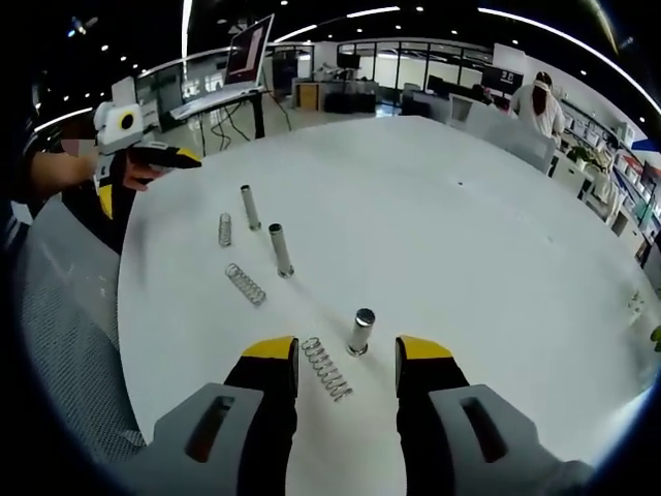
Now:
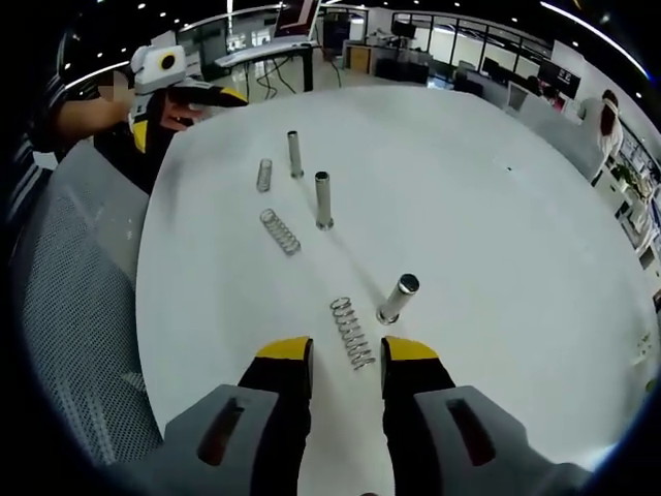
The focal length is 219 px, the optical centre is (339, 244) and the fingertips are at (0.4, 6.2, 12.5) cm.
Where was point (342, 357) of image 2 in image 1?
[321, 390]
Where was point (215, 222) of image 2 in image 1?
[184, 280]
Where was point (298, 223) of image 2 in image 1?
[261, 274]
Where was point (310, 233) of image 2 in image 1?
[273, 282]
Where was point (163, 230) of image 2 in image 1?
[137, 290]
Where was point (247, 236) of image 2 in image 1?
[214, 292]
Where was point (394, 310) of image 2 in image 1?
[361, 342]
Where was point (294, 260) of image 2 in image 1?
[262, 310]
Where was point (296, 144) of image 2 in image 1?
[250, 197]
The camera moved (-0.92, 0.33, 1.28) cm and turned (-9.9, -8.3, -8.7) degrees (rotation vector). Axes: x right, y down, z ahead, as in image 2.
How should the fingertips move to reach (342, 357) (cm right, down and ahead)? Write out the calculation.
In image 1: (321, 390)
Lens distortion: too large to triangulate
Depth by eye ≈ 13.6 cm
Right of the camera ≈ 0.2 cm
Down from the camera ≈ 7.7 cm
From the fingertips = (right, down, depth) - fingertips = (0.2, 7.7, 13.6) - (0.4, 6.2, 12.5) = (-0.2, 1.5, 1.1) cm
Is that point where the fingertips would close? maybe
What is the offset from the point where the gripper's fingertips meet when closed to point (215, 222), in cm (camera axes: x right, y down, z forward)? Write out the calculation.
In image 1: (184, 280)
Lens distortion: too large to triangulate
Depth by eye ≈ 20.8 cm
Right of the camera ≈ -13.3 cm
Down from the camera ≈ -2.4 cm
From the fingertips = (right, down, depth) - fingertips = (-13.3, -2.4, 20.8) - (0.4, 6.2, 12.5) = (-13.7, -8.6, 8.3) cm
Is that point where the fingertips would close? no
